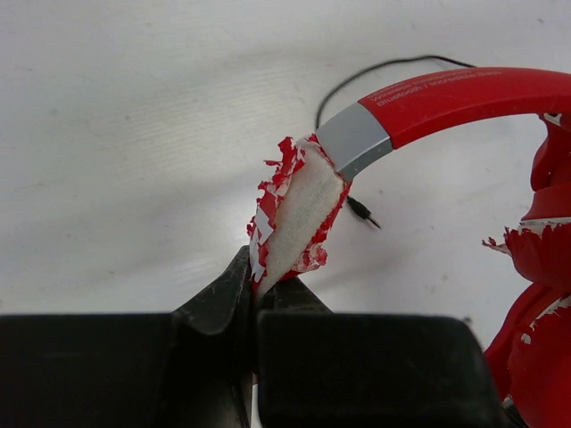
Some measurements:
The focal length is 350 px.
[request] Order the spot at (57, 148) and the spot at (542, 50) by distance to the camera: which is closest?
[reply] the spot at (57, 148)
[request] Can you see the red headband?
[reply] yes
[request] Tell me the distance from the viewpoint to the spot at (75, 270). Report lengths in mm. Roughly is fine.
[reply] 221 millimetres
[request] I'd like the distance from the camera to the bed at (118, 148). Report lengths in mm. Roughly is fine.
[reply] not found
